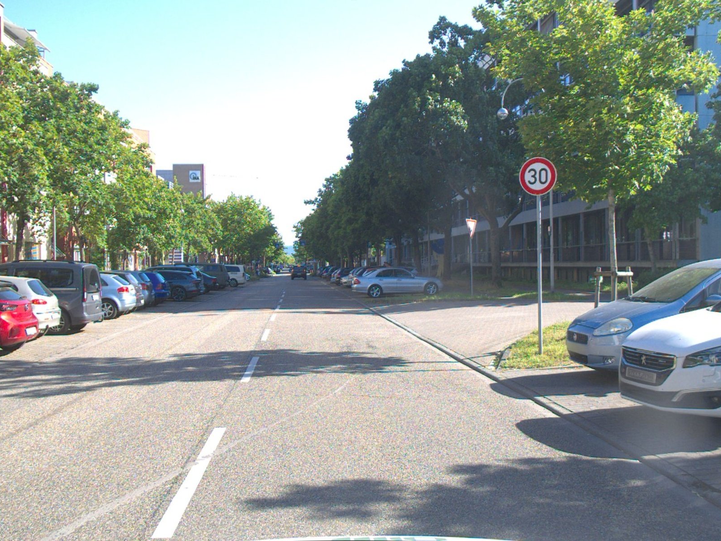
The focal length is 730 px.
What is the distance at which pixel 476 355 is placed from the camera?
12790 millimetres

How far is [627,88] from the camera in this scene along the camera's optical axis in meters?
12.7

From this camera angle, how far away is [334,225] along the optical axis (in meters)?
66.2

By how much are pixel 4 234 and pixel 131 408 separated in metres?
37.6

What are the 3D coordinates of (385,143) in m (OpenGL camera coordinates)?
(1.09, 5.19, -31.27)

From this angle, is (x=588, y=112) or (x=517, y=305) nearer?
(x=588, y=112)

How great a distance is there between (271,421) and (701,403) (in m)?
4.10

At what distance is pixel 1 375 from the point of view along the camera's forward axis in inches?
454

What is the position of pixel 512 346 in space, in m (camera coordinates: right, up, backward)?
(2.65, -1.25, -12.71)

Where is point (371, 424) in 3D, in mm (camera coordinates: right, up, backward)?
(116, -1497, -7445)

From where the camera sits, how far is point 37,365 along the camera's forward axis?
12.9 meters

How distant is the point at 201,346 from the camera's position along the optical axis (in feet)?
49.7

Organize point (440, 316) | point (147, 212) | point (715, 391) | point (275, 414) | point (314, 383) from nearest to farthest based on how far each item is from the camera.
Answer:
point (715, 391) < point (275, 414) < point (314, 383) < point (440, 316) < point (147, 212)

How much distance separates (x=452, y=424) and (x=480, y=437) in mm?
631

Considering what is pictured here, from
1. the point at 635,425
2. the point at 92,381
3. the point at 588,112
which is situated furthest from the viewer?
the point at 588,112

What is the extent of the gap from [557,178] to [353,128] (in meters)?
27.3

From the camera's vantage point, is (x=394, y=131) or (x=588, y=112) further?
(x=394, y=131)

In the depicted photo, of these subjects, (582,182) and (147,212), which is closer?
(582,182)

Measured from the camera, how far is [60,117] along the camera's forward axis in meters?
31.9

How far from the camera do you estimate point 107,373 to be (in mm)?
11572

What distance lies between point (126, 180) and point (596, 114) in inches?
1425

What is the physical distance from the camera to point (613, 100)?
13601 mm

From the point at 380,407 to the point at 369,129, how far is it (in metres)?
25.4
